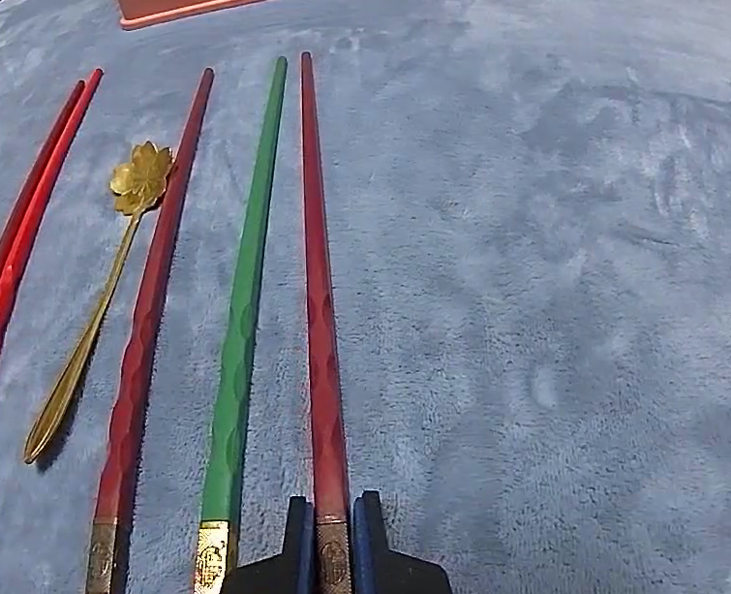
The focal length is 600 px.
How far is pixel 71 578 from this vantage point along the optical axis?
0.117 meters

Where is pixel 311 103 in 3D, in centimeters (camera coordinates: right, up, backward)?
(-2.0, 7.5, -22.3)

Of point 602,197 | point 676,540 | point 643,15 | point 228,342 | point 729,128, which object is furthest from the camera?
point 643,15

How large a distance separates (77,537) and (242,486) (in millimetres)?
44

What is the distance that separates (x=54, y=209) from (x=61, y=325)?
0.206 feet

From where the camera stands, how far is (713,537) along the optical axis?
10.6 centimetres

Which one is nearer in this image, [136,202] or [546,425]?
[546,425]

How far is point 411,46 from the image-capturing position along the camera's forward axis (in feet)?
0.809

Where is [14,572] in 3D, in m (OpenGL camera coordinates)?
(-0.087, -0.066, -0.118)

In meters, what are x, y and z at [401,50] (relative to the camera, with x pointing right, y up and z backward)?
(0.016, 0.107, -0.244)

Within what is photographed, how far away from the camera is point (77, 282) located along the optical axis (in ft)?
0.585

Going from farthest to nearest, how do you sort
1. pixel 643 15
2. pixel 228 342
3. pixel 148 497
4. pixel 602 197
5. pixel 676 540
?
pixel 643 15, pixel 602 197, pixel 228 342, pixel 148 497, pixel 676 540

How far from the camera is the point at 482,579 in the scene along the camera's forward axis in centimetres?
10.9

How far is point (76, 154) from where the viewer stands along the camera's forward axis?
0.751 ft

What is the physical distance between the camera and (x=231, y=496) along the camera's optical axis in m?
0.125

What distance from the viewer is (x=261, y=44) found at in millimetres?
265

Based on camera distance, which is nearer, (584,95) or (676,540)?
(676,540)

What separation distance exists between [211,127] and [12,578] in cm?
17.3

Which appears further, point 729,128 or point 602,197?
point 729,128

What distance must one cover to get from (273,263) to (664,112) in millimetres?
156

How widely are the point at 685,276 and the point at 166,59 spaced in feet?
0.819

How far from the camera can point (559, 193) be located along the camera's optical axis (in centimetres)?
17.7

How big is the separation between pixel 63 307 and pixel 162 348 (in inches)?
1.75
